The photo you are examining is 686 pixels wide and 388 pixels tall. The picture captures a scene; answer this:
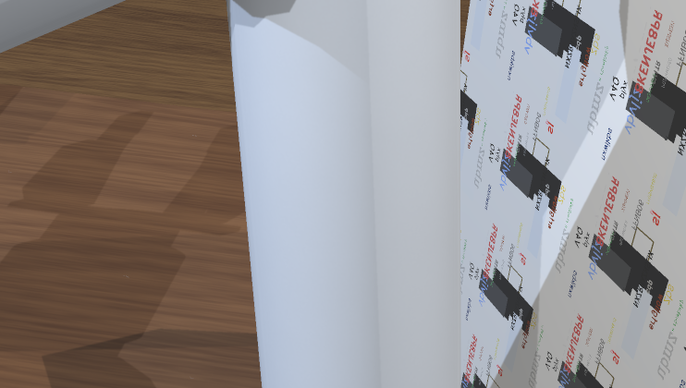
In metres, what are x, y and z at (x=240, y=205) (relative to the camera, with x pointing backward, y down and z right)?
(-0.714, 0.008, -0.070)

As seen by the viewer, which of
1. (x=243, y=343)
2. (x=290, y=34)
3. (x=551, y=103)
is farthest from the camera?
(x=243, y=343)

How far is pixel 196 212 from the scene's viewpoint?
704mm

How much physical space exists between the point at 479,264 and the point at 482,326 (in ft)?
0.11

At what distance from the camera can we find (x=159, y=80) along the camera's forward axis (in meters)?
2.29

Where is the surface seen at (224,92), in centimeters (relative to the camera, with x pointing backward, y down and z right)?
(-226.3, -22.0, -25.9)

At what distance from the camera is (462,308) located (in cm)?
52.6

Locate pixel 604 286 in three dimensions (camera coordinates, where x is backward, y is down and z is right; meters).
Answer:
(-0.413, 0.037, 0.103)

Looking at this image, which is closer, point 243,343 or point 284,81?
point 284,81

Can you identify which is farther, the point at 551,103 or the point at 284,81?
the point at 551,103

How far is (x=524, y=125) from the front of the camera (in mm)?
444

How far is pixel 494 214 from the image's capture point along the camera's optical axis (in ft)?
1.58

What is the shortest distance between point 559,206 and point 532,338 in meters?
0.07

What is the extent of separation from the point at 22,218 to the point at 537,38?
0.40m

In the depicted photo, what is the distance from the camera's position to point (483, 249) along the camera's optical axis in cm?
49.6

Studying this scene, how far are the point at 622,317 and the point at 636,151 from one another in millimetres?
68

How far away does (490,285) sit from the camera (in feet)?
1.63

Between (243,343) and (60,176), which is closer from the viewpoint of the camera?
(243,343)

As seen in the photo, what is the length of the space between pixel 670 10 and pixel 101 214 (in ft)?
1.46

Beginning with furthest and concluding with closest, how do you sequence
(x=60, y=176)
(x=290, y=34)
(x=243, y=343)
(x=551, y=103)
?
(x=60, y=176) → (x=243, y=343) → (x=551, y=103) → (x=290, y=34)

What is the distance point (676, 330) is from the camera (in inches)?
14.87

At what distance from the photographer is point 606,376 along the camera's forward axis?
0.42 metres

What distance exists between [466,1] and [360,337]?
2553mm
